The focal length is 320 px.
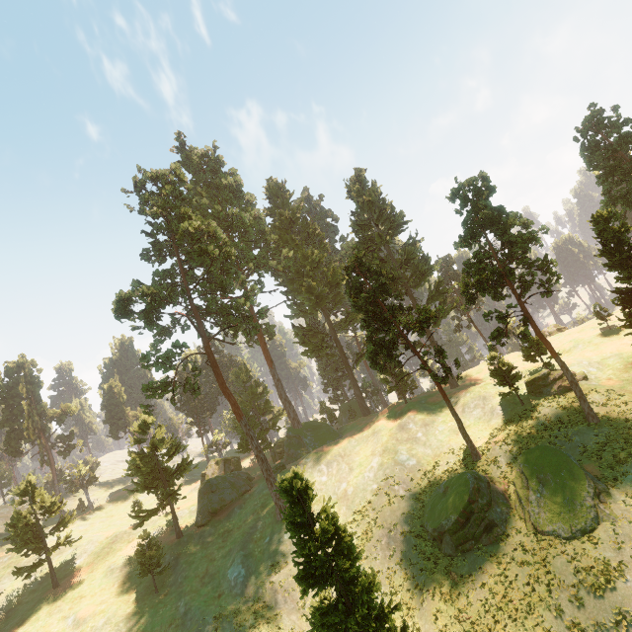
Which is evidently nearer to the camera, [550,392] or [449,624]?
[449,624]

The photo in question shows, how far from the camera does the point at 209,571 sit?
3372cm

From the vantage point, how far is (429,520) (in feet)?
89.5

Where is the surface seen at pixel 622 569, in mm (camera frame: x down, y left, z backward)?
(14453, -17496, -18031)

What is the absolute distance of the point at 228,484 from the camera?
44.5 metres

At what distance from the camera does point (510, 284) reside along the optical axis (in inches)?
1144

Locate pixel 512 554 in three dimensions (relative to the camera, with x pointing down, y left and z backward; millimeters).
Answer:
(16839, -13841, -22312)

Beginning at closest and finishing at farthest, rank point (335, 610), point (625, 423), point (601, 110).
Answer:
point (335, 610) → point (625, 423) → point (601, 110)

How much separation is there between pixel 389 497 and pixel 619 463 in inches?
760

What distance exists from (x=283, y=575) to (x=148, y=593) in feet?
52.5

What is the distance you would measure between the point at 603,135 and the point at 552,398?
3079 centimetres

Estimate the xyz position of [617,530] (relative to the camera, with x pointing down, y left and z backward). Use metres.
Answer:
(13.26, -18.63, -19.52)

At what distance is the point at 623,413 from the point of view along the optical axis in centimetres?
2594

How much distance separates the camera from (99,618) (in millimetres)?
31781

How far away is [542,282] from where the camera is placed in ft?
98.1

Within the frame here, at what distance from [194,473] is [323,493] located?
4821cm

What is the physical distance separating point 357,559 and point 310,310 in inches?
1648

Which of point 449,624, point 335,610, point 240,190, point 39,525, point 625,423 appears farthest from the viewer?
point 240,190

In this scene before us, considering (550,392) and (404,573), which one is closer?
(404,573)

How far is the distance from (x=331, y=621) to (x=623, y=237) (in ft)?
106

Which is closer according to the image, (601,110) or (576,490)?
(576,490)

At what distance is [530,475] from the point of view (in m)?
23.8

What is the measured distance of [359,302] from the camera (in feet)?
102
